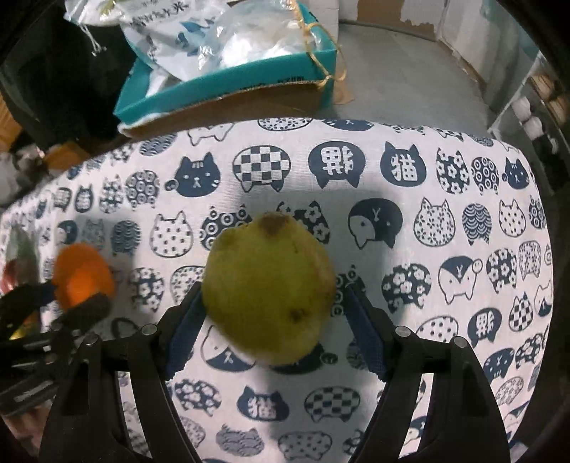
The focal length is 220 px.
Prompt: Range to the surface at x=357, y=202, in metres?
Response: about 0.140 m

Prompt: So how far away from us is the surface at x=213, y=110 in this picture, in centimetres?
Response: about 29.0 cm

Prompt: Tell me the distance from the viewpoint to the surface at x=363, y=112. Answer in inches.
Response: about 23.9 in

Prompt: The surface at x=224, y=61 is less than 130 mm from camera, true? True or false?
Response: false

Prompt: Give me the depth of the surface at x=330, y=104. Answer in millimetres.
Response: about 325 mm

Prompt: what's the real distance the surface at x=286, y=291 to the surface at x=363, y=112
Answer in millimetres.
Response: about 727 mm

